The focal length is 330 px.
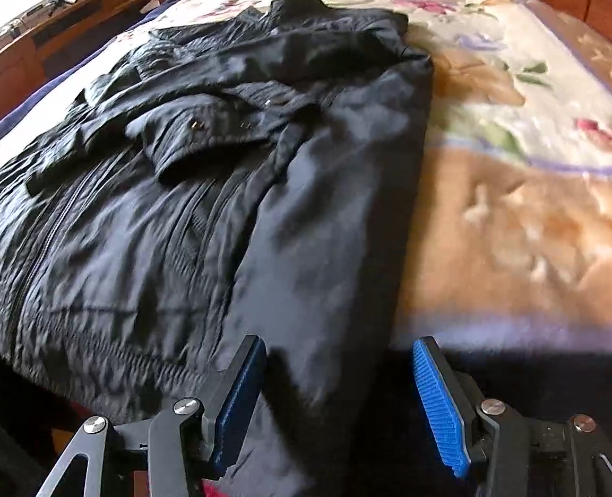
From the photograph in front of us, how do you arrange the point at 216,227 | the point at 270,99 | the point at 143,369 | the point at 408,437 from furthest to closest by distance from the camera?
the point at 270,99
the point at 216,227
the point at 143,369
the point at 408,437

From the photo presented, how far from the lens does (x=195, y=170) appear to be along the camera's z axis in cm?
20.8

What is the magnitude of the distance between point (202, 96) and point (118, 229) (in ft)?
0.414

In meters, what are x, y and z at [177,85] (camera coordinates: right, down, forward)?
(-0.130, -0.159, 0.278)

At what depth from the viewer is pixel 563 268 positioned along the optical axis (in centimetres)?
13.8

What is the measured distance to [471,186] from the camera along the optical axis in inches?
7.15

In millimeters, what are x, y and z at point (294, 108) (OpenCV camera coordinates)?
(-10, -103, 228)

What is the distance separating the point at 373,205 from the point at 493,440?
0.399 ft

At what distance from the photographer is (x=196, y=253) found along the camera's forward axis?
16.3 centimetres

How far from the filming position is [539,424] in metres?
0.060

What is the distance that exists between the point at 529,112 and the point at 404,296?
0.275 metres

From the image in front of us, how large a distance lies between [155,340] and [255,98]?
0.198 meters

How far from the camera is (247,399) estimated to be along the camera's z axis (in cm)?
9.0

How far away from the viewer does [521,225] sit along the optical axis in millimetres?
160

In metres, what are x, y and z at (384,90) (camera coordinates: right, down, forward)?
(0.067, -0.143, 0.267)

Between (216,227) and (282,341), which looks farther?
(216,227)

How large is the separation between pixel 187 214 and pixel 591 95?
47.5 cm

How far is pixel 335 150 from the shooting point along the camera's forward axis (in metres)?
0.195

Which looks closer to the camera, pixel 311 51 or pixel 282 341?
pixel 282 341

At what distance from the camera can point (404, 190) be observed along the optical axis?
0.567ft

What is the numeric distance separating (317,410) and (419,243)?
3.69 inches

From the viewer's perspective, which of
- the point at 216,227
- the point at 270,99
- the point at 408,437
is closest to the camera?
the point at 408,437

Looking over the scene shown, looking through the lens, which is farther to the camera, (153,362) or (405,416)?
(153,362)
